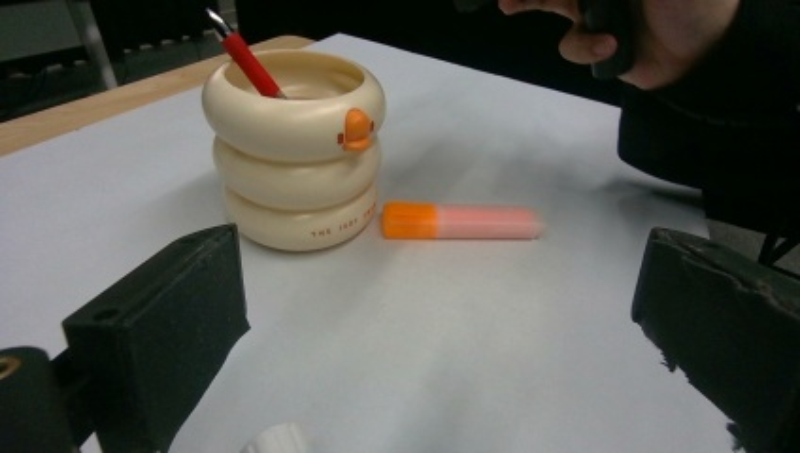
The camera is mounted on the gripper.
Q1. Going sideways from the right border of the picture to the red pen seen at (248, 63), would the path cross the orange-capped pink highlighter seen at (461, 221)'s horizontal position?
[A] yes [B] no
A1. [A] yes

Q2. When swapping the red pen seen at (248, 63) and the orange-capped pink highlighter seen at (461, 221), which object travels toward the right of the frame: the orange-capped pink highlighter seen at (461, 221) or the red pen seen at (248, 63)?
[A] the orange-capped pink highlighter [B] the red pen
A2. [B] the red pen

